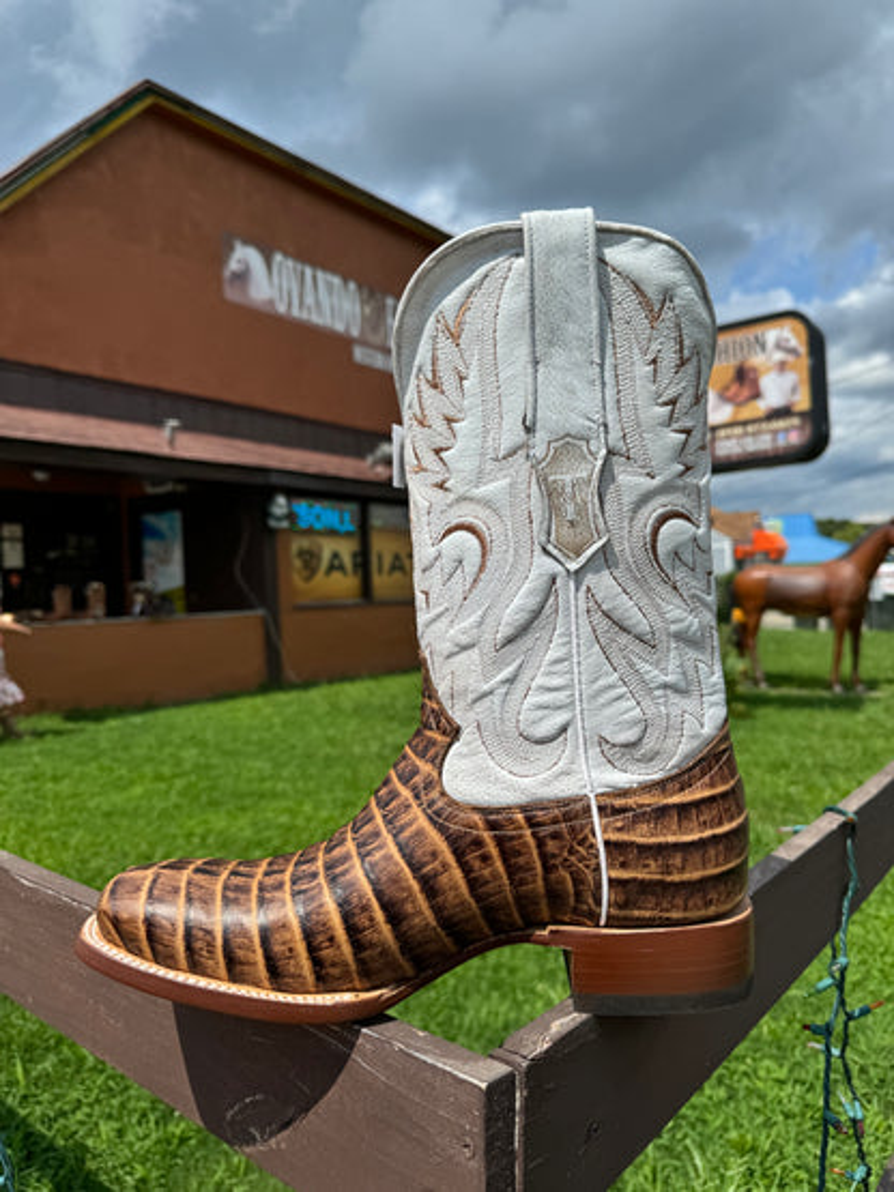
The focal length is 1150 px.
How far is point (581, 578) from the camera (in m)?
0.522
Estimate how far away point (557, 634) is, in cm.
52.6
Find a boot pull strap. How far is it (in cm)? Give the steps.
Position in the image: (566, 381)
Edge pixels: (557, 213), (574, 570)
Apparent span = sqrt((574 - 557)**2 + (570 - 213)**2) = 357 px
Real span ~ 16.1 cm
Depth = focal length * real span / apparent span = 1150 * 16.1 / 357 = 51.9 cm
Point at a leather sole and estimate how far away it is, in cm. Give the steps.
Position in the image: (592, 971)
Edge pixels: (82, 958), (746, 965)
Apparent span = sqrt((746 - 82)**2 + (965 - 958)**2) = 664 px
Real span ~ 29.6 cm
Depth = focal length * real span / apparent span = 1150 * 29.6 / 664 = 51.3 cm
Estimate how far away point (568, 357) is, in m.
0.520
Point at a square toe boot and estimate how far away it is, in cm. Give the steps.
Position in the image: (516, 669)
Edge pixels: (394, 1004), (645, 230)
Apparent span = sqrt((645 - 394)**2 + (1004 - 230)**2) = 814 px
Real span ~ 37.1 cm
Depth = focal length * real span / apparent span = 1150 * 37.1 / 814 = 52.4 cm
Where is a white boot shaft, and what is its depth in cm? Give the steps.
Position in the image: (564, 503)
Edge pixels: (546, 215), (577, 795)
Apparent span = sqrt((577 - 546)**2 + (795 - 215)**2) = 581 px
Real span ~ 26.6 cm
Depth = focal length * real span / apparent span = 1150 * 26.6 / 581 = 52.7 cm
